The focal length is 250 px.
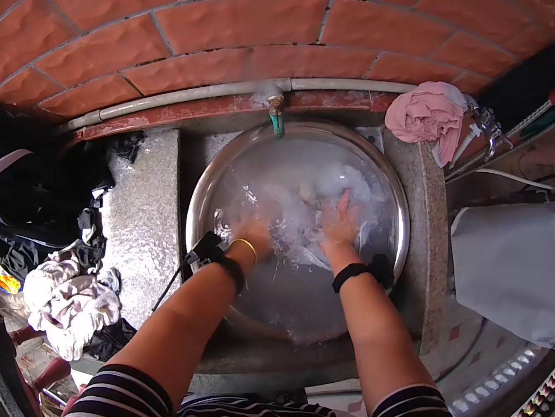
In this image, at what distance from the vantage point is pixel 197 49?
0.287m

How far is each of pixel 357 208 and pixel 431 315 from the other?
30.3 cm

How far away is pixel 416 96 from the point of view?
1.239ft

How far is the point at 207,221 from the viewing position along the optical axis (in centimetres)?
51.9

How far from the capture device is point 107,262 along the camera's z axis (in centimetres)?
44.8

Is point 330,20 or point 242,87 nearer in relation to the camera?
point 330,20

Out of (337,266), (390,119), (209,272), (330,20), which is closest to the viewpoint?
(330,20)

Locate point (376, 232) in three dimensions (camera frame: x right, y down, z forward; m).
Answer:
(0.233, 0.056, 0.562)

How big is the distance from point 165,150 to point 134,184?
0.101 metres

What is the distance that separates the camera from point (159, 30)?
22.5cm

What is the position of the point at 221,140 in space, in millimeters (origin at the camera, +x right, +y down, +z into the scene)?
(-134, -164, 588)

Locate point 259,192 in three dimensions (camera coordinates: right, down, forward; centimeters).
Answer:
(-3.9, -3.5, 54.0)

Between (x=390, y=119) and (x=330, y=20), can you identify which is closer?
(x=330, y=20)

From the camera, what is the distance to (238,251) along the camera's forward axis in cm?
44.1

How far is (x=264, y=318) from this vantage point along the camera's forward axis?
1.655 feet

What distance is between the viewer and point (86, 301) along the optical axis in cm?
38.3

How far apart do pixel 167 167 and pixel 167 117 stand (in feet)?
0.382

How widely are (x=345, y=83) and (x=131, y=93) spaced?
1.267 feet

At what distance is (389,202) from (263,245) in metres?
0.299

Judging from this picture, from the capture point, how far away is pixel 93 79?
0.283 m

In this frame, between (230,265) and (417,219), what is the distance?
1.318 ft

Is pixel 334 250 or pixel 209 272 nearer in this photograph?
pixel 209 272

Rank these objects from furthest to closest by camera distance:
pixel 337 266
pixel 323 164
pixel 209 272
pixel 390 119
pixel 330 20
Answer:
pixel 323 164 > pixel 337 266 > pixel 390 119 > pixel 209 272 > pixel 330 20
